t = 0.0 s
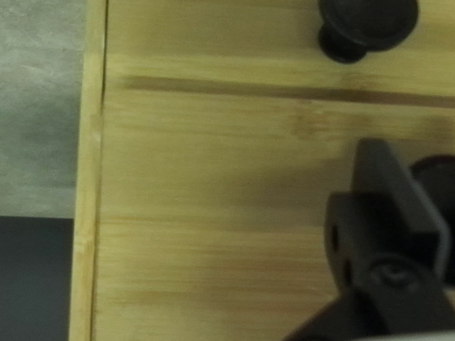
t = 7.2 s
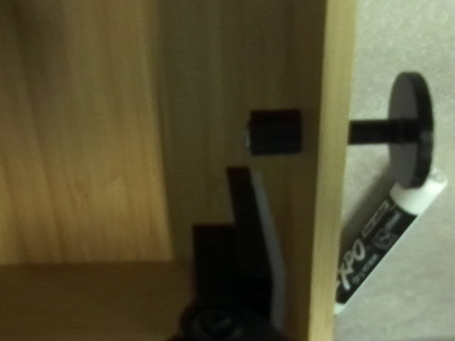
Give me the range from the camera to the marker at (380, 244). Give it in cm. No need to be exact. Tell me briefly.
The camera is 34 cm from the marker at (380, 244).
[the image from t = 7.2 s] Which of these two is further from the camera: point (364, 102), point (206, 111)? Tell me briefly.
My answer is point (364, 102).
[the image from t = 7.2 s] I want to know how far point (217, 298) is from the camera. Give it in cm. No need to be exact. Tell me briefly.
Around 11 cm.
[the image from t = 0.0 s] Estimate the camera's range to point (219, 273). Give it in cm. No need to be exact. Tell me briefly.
The camera is 17 cm from point (219, 273).
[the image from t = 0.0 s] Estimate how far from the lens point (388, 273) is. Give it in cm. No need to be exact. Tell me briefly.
Maybe 12 cm.
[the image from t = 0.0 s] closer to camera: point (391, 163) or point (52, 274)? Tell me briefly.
point (391, 163)
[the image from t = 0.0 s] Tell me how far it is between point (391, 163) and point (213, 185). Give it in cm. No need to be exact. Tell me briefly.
5 cm or so.
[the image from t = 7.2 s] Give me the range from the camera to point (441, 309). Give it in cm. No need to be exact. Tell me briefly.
The camera is 39 cm from point (441, 309).
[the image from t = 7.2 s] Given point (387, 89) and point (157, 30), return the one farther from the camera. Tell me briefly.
Point (387, 89) is deeper.
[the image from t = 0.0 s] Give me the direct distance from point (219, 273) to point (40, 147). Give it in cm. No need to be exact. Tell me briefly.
Straight line: 31 cm.
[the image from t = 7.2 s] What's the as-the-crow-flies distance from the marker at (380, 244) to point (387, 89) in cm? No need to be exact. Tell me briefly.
Around 8 cm.
